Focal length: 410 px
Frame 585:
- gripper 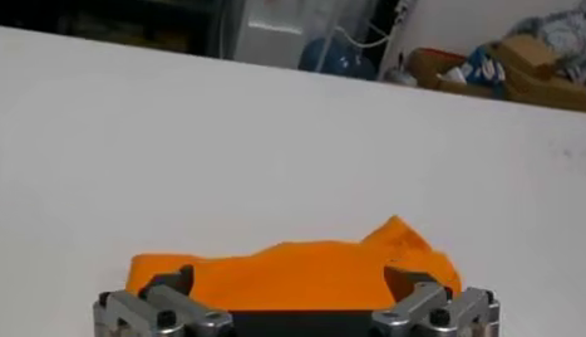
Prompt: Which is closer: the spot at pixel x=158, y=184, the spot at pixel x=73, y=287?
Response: The spot at pixel x=73, y=287.

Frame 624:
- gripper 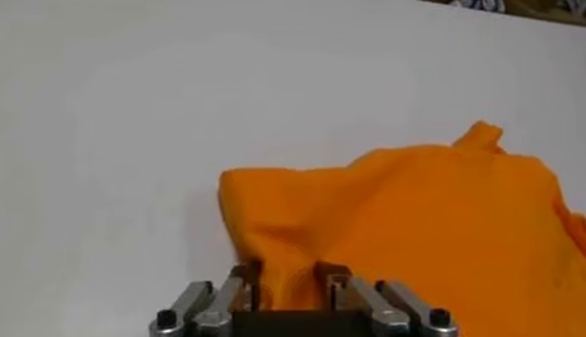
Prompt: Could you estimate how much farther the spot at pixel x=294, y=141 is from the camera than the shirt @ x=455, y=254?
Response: 1.7 inches.

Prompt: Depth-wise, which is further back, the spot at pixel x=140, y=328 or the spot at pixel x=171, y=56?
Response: The spot at pixel x=171, y=56.

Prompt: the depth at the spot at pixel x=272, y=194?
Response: 10.4 inches.

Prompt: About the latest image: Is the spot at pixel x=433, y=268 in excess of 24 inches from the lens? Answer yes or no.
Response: No.

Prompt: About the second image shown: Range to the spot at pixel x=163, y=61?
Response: 13.5 inches.

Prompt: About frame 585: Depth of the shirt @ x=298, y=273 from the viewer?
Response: 12.8 inches.

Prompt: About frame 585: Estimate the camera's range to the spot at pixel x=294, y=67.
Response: 70.7 inches.

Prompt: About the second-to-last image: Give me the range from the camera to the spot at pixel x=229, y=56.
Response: 69.0 inches.

